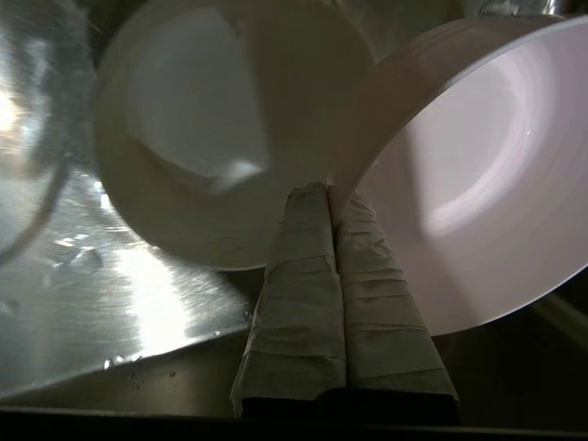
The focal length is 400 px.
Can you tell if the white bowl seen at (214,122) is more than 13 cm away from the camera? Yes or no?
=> yes
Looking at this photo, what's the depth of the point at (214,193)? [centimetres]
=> 21.2 cm
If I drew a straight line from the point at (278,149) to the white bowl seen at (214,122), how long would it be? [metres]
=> 0.037 m
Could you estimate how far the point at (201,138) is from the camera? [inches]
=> 7.8 in
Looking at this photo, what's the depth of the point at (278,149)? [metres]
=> 0.214 m
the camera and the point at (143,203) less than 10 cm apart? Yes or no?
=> no
